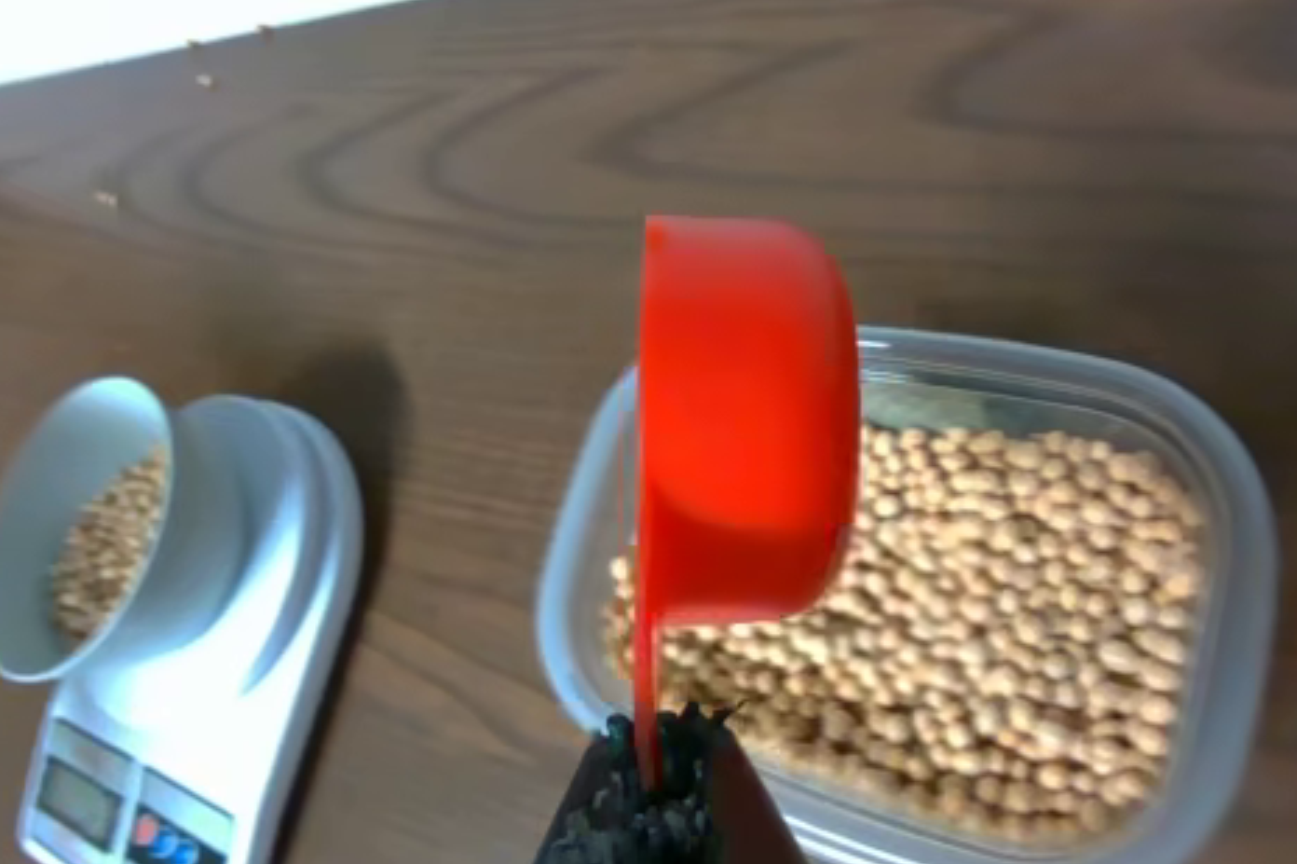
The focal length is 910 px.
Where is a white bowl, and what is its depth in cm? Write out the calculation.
Position in the image: (107, 423)
Opposite edges: (45, 678), (176, 415)
Span in the image = sqrt((176 - 45)**2 + (678 - 415)**2) = 294 px
Real span ~ 11.5 cm
Depth = focal length * real span / span in the image = 910 * 11.5 / 294 = 35.6 cm
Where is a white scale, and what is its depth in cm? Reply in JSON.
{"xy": [171, 739], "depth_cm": 37.1}
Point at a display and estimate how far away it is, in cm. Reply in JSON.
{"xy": [76, 801], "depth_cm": 39.7}
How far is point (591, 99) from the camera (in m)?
0.400
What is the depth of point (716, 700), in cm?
23.6
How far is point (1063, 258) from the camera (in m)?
0.278
